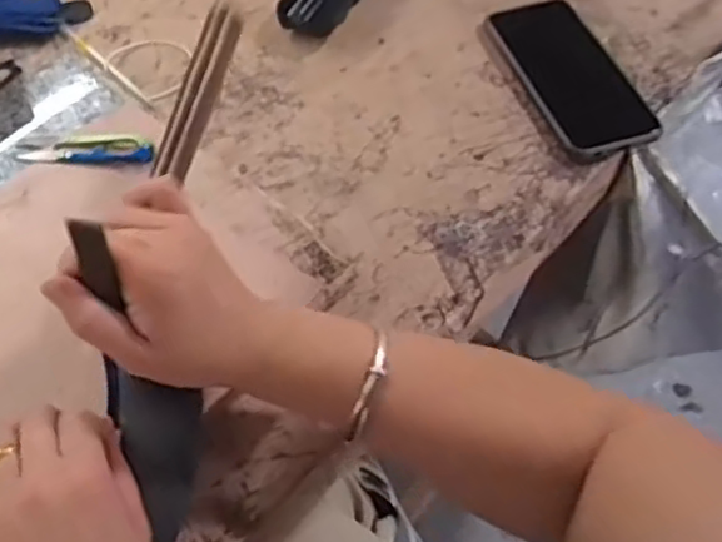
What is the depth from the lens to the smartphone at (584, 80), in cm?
62.6
